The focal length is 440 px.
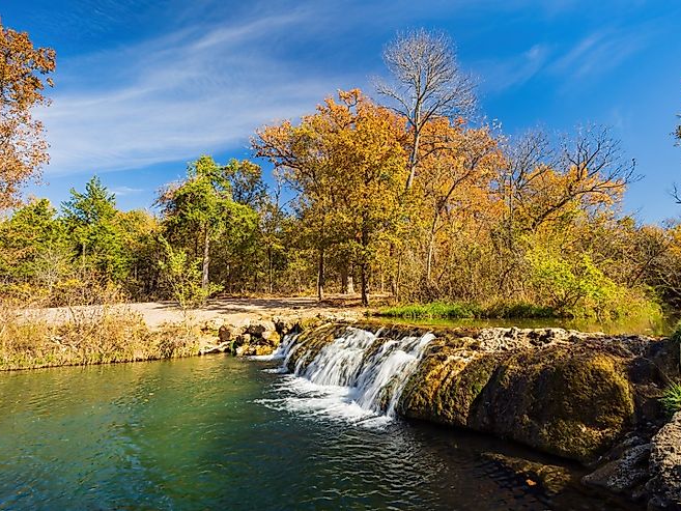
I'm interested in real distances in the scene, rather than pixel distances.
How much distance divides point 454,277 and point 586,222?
246 inches

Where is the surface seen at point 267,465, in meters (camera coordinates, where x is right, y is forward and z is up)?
(-1.03, 6.30, -3.00)

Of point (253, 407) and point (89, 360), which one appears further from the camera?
point (89, 360)

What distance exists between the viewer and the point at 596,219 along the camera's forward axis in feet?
61.5

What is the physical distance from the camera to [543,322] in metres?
14.0

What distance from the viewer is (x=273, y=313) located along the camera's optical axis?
64.0ft

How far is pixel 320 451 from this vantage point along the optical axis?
6.75 meters

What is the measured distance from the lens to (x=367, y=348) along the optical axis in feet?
36.9

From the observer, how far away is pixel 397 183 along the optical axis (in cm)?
2151

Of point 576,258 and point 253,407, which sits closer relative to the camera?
point 253,407

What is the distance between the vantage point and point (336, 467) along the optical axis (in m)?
6.11

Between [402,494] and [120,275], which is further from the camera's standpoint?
[120,275]

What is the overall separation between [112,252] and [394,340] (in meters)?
26.4

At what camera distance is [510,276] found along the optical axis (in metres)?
17.4

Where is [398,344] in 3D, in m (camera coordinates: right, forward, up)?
(1.39, 10.37, -2.11)

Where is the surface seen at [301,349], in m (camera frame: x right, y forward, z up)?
(-1.23, 13.90, -2.97)

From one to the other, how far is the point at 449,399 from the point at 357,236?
1358 cm

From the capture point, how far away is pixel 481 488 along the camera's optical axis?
5162mm

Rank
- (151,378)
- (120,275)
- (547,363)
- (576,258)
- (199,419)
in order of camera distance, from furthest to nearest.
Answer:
1. (120,275)
2. (576,258)
3. (151,378)
4. (199,419)
5. (547,363)

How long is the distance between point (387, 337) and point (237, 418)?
4.32 meters

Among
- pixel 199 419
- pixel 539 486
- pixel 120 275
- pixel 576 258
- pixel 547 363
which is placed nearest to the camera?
pixel 539 486

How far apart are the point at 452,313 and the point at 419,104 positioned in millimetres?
13048

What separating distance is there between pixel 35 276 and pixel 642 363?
28.5 meters
